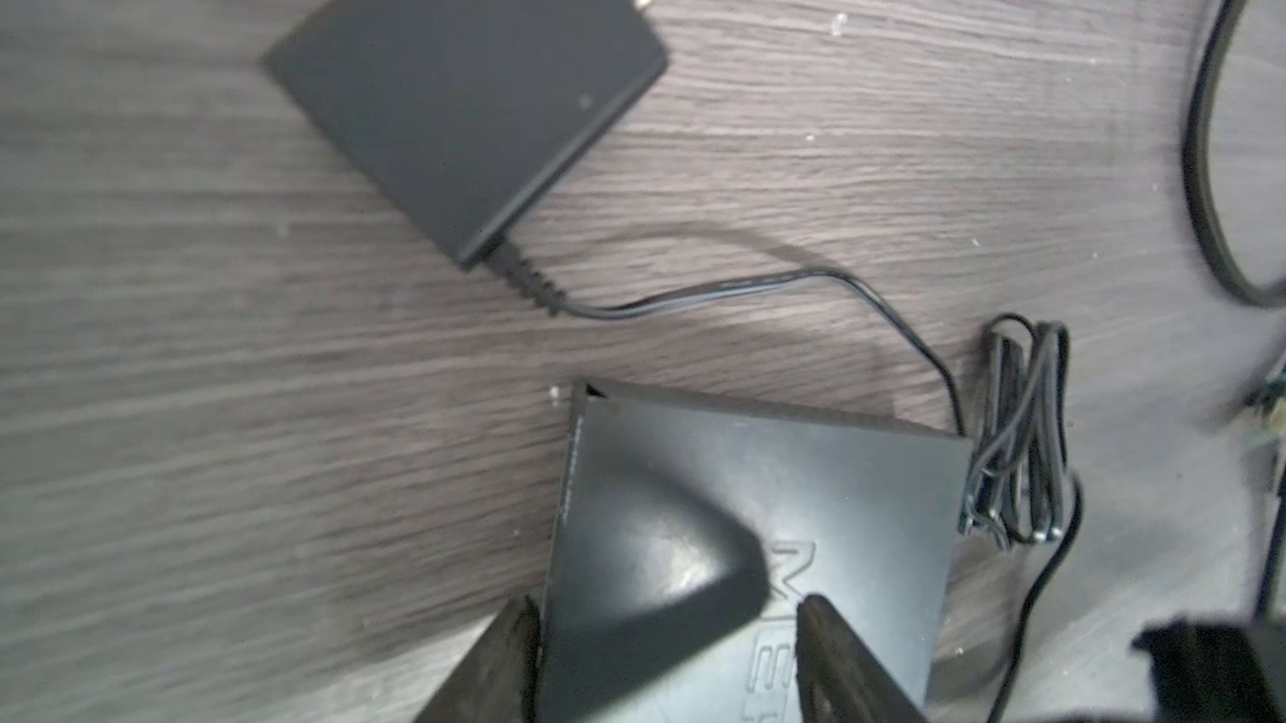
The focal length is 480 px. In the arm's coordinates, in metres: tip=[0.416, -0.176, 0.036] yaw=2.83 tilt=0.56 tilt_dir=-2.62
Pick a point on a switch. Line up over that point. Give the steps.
Switch: at (739, 538)
Going straight down, the gripper lands at: (659, 630)
Offset right in the picture: about 0.017 m
Offset up in the picture: about 0.017 m
Picture right, in the arm's axes = (cos(yaw), sin(yaw)) = (cos(2.83), sin(2.83)) = (-0.952, 0.307)
Picture up, in the arm's axes = (-sin(yaw), cos(yaw)) = (-0.307, -0.952)
Move = offset right * picture right + offset up * picture up = 0.017 * (-0.952, 0.307) + 0.017 * (-0.307, -0.952) = (-0.021, -0.011) m
Goal = tip + move = (0.416, -0.176) + (-0.021, -0.011) = (0.395, -0.187) m
Length of the move = sqrt((-0.021)^2 + (-0.011)^2) = 0.024 m
Lined up already (within 0.02 m)? 0.024 >= 0.02, so no
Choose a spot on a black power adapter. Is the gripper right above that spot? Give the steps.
Black power adapter: at (468, 89)
Going straight down, the gripper lands at: (659, 630)
Offset right in the picture: about -0.033 m
Offset up in the picture: about 0.089 m
Picture right, in the arm's axes = (cos(yaw), sin(yaw)) = (cos(2.83), sin(2.83)) = (-0.952, 0.307)
Picture up, in the arm's axes = (-sin(yaw), cos(yaw)) = (-0.307, -0.952)
Move = offset right * picture right + offset up * picture up = -0.033 * (-0.952, 0.307) + 0.089 * (-0.307, -0.952) = (0.004, -0.095) m
Goal = tip + move = (0.416, -0.176) + (0.004, -0.095) = (0.420, -0.271) m
Length of the move = sqrt(0.004^2 + (-0.095)^2) = 0.095 m
Lined up (within 0.02 m)? 0.095 >= 0.02, so no
